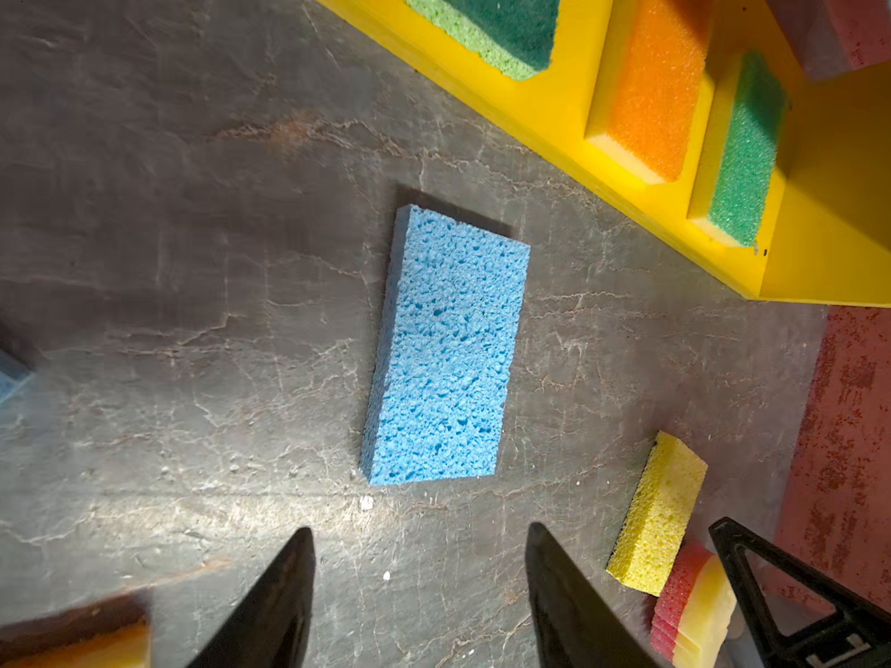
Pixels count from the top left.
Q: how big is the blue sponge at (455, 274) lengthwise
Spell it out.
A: Five inches.
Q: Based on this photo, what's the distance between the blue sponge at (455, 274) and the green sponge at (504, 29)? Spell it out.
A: Four inches.
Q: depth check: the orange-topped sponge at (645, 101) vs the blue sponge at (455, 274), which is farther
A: The orange-topped sponge.
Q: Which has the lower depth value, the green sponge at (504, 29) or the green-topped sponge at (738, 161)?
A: The green sponge.
